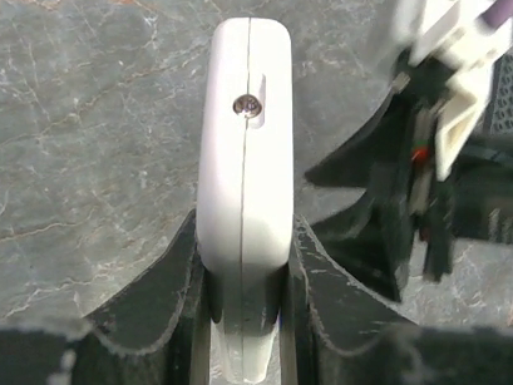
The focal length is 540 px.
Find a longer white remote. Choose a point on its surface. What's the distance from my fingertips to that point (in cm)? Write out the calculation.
Where the fingertips would meet: pixel (247, 225), depth ~ 14.9 cm
Longer white remote: pixel (245, 207), depth ~ 9.1 cm
Ahead = object depth - fingertip depth = 9.1 - 14.9 = -5.8 cm
Right of the fingertips ~ 0.1 cm
Down from the fingertips ~ -1.1 cm
Distance = sqrt(ahead**2 + right**2 + down**2) = sqrt((-5.8)**2 + 0.1**2 + (-1.1)**2) = 5.9 cm
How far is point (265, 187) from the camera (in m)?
0.092
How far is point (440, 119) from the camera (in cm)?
23.4
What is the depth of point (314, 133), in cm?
40.8
